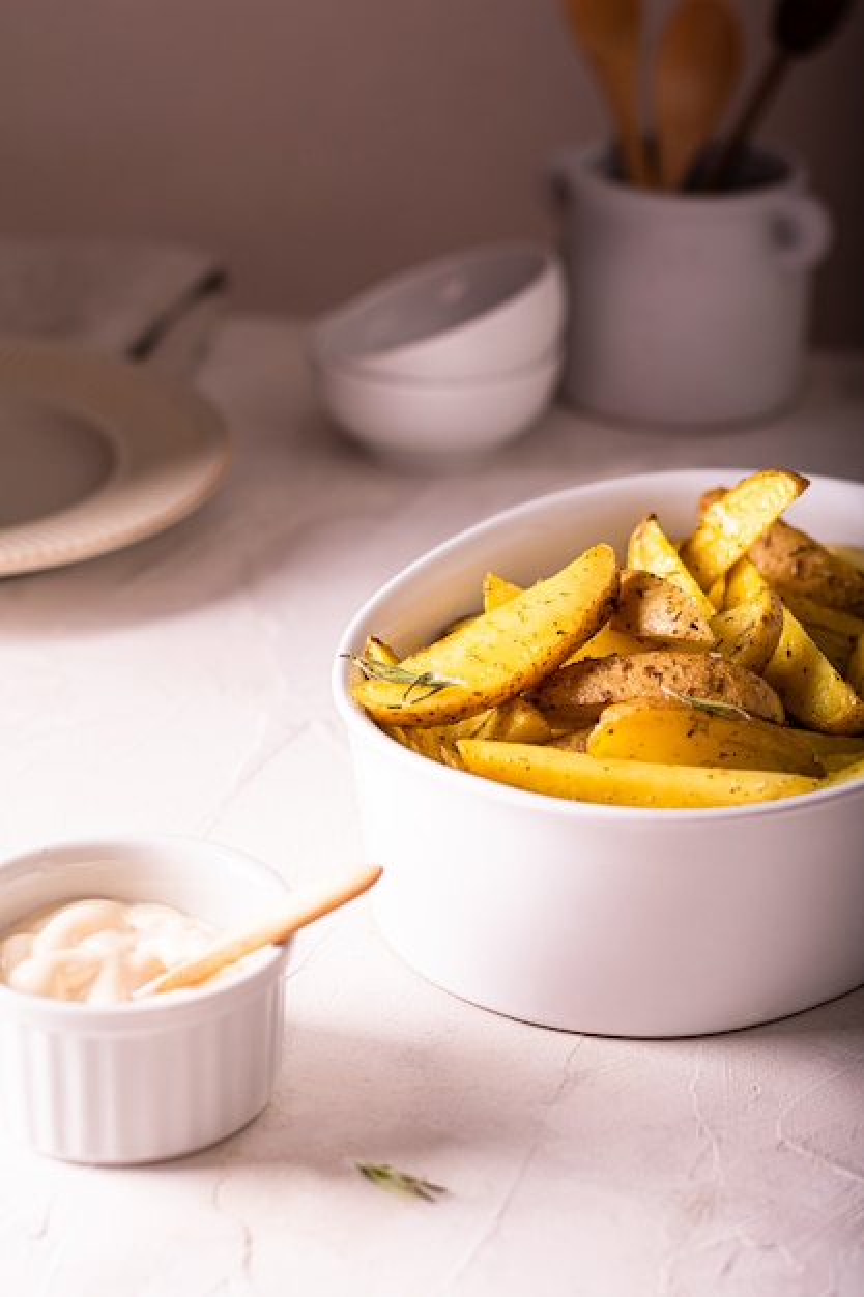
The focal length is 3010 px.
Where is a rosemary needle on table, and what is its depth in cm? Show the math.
Pixel: (400, 1182)
Edges: (357, 1167), (444, 1192)
Size in pixels = √((444 - 357)² + (1192 - 1167)²) = 91 px
True size ≈ 2.4 cm
Distance from the camera = focal length × true size / size in pixels = 3010 × 2.4 / 91 = 79.4 cm
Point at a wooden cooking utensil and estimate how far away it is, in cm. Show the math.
Pixel: (268, 929)
Edges: (135, 997), (380, 867)
Size in pixels = √((380 - 135)² + (997 - 867)²) = 277 px
True size ≈ 7.2 cm
Distance from the camera = focal length × true size / size in pixels = 3010 × 7.2 / 277 = 78.2 cm
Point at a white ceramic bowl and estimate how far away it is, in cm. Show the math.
Pixel: (452, 318)
Edges: (311, 349), (566, 291)
Size in pixels = √((566 - 311)² + (349 - 291)²) = 262 px
True size ≈ 11.0 cm
Distance from the camera = focal length × true size / size in pixels = 3010 × 11.0 / 262 = 126.4 cm
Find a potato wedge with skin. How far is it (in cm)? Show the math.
Pixel: (624, 777)
Edges: (463, 757), (811, 790)
Size in pixels = √((811 - 463)² + (790 - 757)²) = 350 px
True size ≈ 9.3 cm
Distance from the camera = focal length × true size / size in pixels = 3010 × 9.3 / 350 = 80.0 cm
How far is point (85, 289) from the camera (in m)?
1.325
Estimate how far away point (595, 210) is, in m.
1.251
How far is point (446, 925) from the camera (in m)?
0.841
